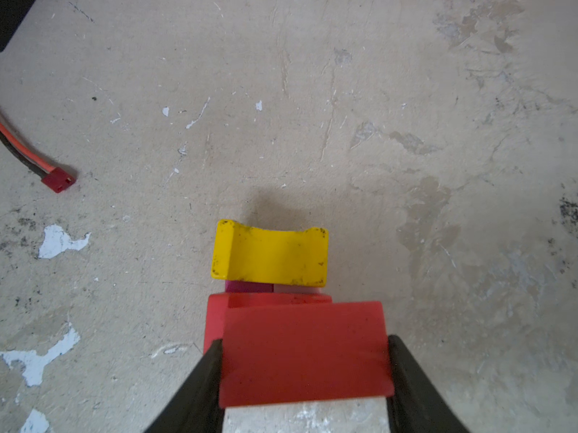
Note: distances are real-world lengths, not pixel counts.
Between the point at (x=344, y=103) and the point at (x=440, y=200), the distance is 10.5 cm.
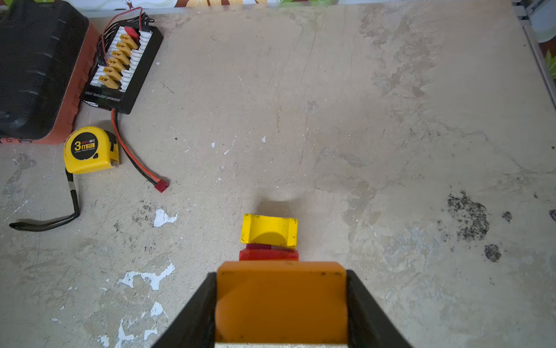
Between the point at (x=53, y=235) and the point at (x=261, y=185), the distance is 27.4 cm.
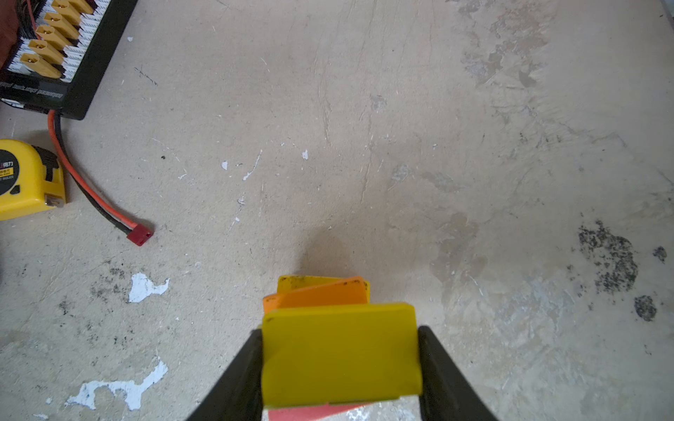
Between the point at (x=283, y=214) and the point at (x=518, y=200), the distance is 20.8 cm.
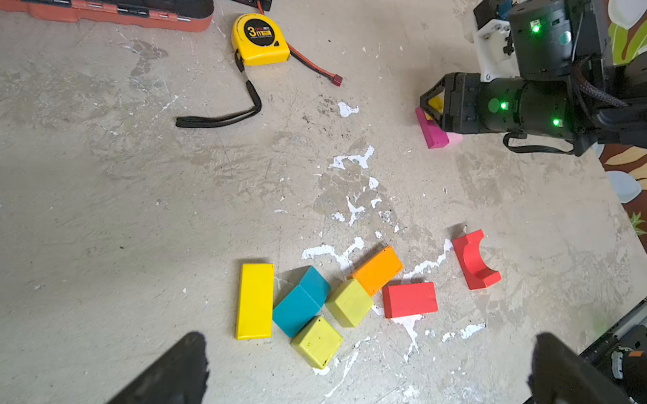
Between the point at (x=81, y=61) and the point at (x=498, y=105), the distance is 41.4 cm.
